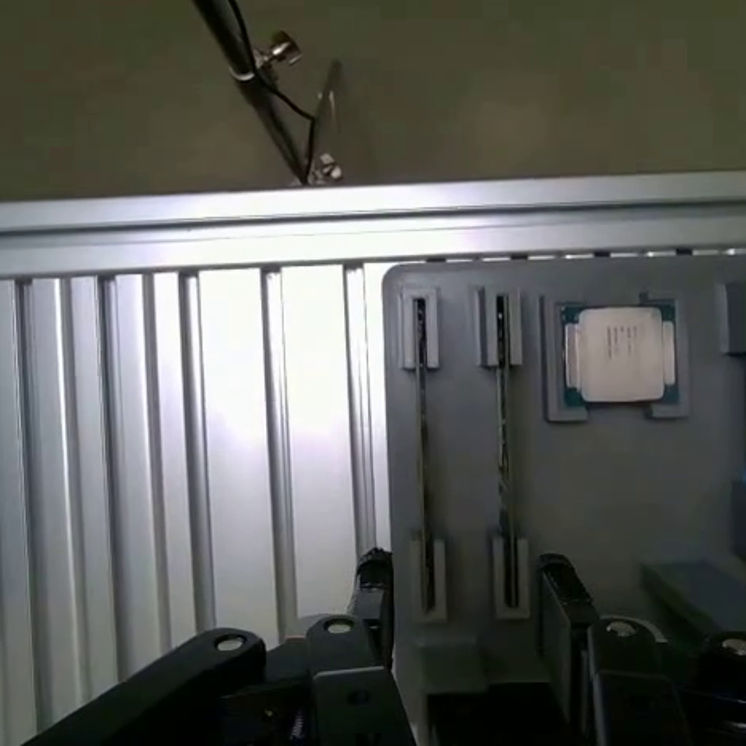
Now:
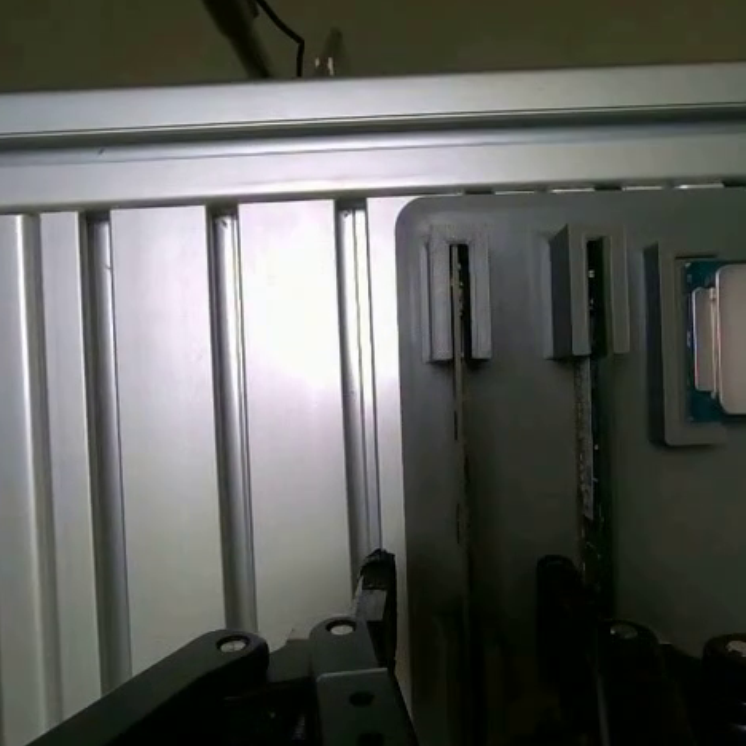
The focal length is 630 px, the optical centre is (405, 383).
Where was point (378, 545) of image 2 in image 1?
[370, 486]
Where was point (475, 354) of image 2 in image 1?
[429, 365]
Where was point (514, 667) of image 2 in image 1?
[456, 561]
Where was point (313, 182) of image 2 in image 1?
[328, 253]
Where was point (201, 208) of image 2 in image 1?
[257, 269]
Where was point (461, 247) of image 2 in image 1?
[420, 300]
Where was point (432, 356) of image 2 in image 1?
[404, 365]
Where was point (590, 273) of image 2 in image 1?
[499, 315]
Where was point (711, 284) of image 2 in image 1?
[577, 321]
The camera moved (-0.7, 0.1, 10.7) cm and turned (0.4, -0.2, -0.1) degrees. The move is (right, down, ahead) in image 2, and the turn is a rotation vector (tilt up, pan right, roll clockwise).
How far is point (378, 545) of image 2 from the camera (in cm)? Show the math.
Same point in image 1: (370, 486)
Lens distortion: small
With the camera's turn undone = (370, 486) rotated by (-0.4, 0.2, 0.1) degrees = (372, 490)
Shift in y = 490 - 545 = -55 px
Pixels from centre = 490 - 383 = 107 px
Depth = (focal length * move down - pixels from centre * move ahead) / shift = (630 * 0.1 - 107 * 10.7) / (-55) = (63 - 1144.9) / (-55) = -1081.9 / (-55) = 19.7 cm
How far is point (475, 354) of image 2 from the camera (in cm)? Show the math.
Same point in image 1: (429, 365)
Lens distortion: small
With the camera's turn undone = (429, 365) rotated by (-0.4, 0.2, 0.1) degrees = (431, 369)
Shift in x = 431 - 475 = -44 px
Pixels from centre = 431 - 405 = 26 px
Depth = (focal length * move right - pixels from centre * move ahead) / shift = (630 * (-0.7) - 26 * 10.7) / (-44) = (-441 - 278.2) / (-44) = -719.2 / (-44) = 16.3 cm
